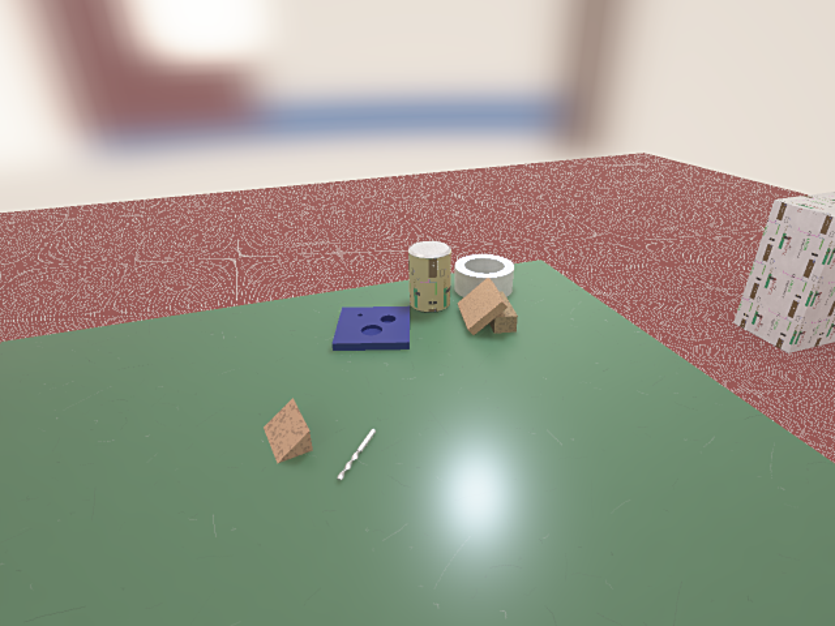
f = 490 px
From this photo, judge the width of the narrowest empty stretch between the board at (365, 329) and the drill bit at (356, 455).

Around 0.19 m.

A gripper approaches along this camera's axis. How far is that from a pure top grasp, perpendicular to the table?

Around 61 degrees.

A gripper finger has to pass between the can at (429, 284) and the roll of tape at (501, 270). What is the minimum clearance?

Around 0.03 m.

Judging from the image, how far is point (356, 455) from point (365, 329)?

Around 0.28 m.

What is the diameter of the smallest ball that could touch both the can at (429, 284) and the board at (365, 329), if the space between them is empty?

Around 0.01 m.

